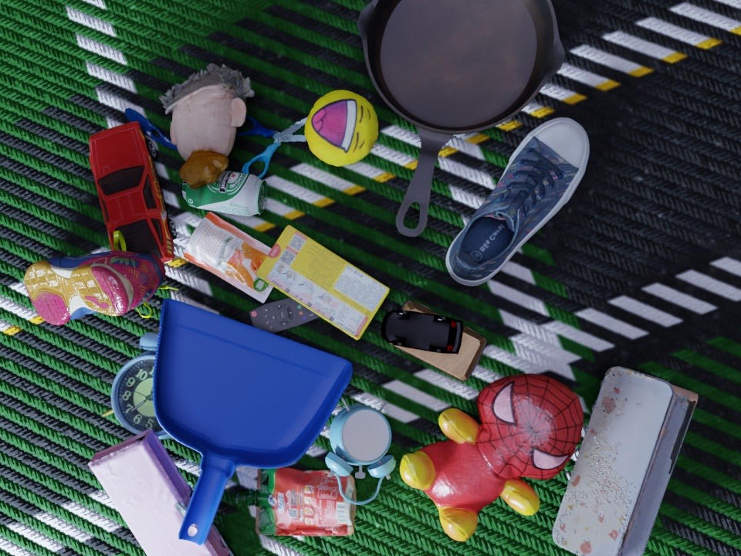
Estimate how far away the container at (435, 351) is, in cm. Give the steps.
Opposite edges: (386, 314), (478, 361)
Actual size ≈ 12.5 cm
Size in pixels = √((478 − 386)² + (361 − 314)²) = 103 px
Focal length ≈ 710 px
Distance = focal length × actual size ÷ size in pixels = 710 × 12.5 ÷ 103 = 86.2 cm
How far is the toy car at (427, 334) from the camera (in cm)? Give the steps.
Opposite edges: (381, 325), (461, 338)
Actual size ≈ 9.3 cm
Size in pixels = √((461 − 381)² + (338 − 325)²) = 81 px
Distance = focal length × actual size ÷ size in pixels = 710 × 9.3 ÷ 81 = 81.5 cm
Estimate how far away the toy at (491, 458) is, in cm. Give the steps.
Opposite edges: (437, 509), (578, 396)
Actual size ≈ 21.0 cm
Size in pixels = √((578 − 437)² + (509 − 396)²) = 181 px
Distance = focal length × actual size ÷ size in pixels = 710 × 21.0 ÷ 181 = 82.4 cm
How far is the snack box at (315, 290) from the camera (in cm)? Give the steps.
Opposite edges: (271, 248), (375, 315)
Actual size ≈ 15.3 cm
Size in pixels = √((375 − 271)² + (315 − 248)²) = 124 px
Distance = focal length × actual size ÷ size in pixels = 710 × 15.3 ÷ 124 = 87.6 cm
